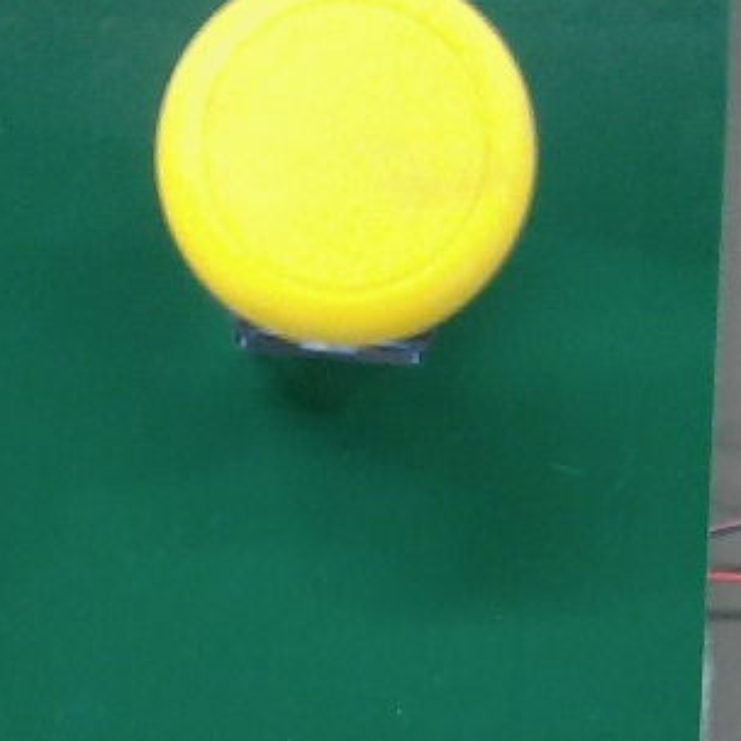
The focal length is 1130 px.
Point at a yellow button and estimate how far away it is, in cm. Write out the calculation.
Pixel: (347, 149)
Edge pixels: (209, 291), (483, 17)
Size in pixels = √((483 - 209)² + (291 - 17)²) = 387 px
Actual size ≈ 4.4 cm
Depth = focal length · actual size / size in pixels = 1130 · 4.4 / 387 = 12.8 cm
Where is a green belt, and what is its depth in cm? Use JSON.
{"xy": [242, 708], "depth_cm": 19.1}
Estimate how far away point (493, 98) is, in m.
0.129
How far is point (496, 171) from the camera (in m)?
0.129
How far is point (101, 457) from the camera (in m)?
0.187
